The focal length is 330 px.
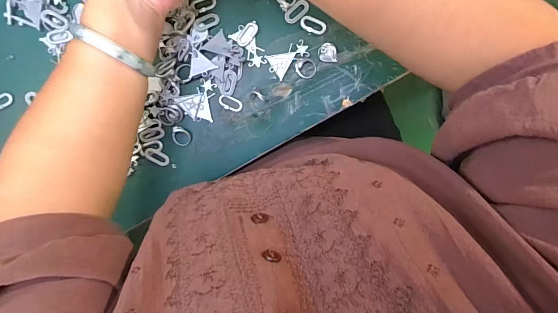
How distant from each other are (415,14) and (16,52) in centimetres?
39.5

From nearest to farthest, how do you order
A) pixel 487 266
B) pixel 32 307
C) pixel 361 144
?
1. pixel 487 266
2. pixel 32 307
3. pixel 361 144

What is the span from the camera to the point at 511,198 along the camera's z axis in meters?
0.194

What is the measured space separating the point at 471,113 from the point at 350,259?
12.5 cm

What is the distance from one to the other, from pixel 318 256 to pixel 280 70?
20.1 centimetres

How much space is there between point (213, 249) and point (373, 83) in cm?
23.4

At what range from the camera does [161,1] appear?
0.269 m

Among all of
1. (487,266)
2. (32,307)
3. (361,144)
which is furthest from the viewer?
(361,144)

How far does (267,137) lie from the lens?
360mm

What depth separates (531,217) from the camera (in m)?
0.180

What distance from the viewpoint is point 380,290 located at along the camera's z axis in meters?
0.191

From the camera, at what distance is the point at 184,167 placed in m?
0.367

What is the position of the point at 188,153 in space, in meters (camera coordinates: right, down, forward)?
(-0.099, -0.003, 0.364)

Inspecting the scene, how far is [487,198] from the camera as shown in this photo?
211 millimetres

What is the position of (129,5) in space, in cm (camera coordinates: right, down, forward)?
(-11.5, -11.7, 25.8)

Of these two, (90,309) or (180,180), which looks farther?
(180,180)

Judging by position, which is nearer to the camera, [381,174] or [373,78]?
[381,174]

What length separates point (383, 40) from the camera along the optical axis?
0.835ft

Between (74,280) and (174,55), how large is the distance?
8.93 inches

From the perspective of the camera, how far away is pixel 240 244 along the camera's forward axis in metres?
0.228

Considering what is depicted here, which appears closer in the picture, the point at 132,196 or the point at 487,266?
the point at 487,266

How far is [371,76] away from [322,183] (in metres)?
0.159

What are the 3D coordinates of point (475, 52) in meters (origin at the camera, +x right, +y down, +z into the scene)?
(0.134, -0.071, 0.225)
